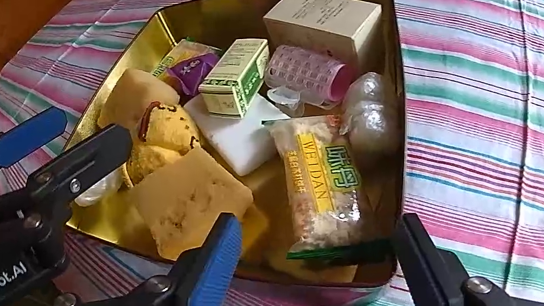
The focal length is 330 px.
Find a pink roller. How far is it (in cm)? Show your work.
Location: (306, 74)
Endpoints: (299, 97), (318, 53)
Size in pixels = √((318 - 299)² + (97 - 53)²) = 48 px
Real size ≈ 4.0 cm
Depth = focal length × real size / size in pixels = 330 × 4.0 / 48 = 27.5 cm
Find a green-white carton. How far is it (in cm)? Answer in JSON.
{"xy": [235, 83], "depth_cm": 23.6}
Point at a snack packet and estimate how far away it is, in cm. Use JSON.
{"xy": [322, 185], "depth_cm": 19.8}
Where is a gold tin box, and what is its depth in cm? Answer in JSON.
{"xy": [398, 99], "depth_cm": 21.2}
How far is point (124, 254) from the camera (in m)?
0.220
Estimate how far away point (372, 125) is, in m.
0.207
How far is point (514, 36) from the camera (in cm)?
30.4
